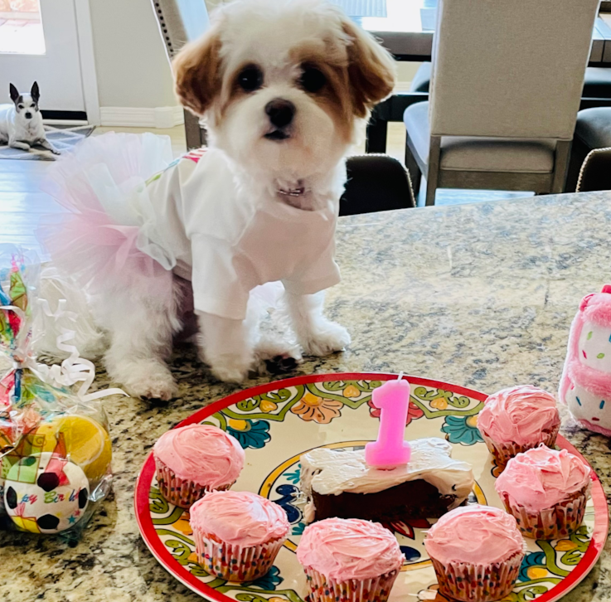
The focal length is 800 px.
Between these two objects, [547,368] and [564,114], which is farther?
[564,114]

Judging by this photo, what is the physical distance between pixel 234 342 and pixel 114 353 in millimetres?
162

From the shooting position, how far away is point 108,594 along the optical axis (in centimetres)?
63

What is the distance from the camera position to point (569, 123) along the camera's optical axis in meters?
2.79

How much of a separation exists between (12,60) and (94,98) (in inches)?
20.9

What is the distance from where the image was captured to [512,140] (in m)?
2.92

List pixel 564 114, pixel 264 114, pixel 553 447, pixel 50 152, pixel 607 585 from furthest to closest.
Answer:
pixel 50 152 → pixel 564 114 → pixel 264 114 → pixel 553 447 → pixel 607 585

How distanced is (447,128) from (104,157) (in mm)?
1815

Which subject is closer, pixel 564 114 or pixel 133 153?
pixel 133 153

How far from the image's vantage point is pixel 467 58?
2662 millimetres

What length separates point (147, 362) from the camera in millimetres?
1007

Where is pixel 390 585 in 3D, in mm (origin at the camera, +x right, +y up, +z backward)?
(64, -214, -601)

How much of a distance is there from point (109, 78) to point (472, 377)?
4236mm

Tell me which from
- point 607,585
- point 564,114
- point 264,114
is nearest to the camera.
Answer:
point 607,585

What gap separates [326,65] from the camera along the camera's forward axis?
1.16m

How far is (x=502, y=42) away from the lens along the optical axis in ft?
8.57

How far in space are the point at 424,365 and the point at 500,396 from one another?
196 mm

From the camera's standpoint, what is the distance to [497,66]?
267 centimetres

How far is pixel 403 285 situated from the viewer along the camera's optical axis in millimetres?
1142

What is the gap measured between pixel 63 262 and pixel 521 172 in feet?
6.94

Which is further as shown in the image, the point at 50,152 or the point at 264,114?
the point at 50,152

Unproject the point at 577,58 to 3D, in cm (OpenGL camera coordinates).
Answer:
(91, 81, -263)

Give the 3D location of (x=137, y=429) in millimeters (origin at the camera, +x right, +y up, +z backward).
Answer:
(-177, -135, -856)
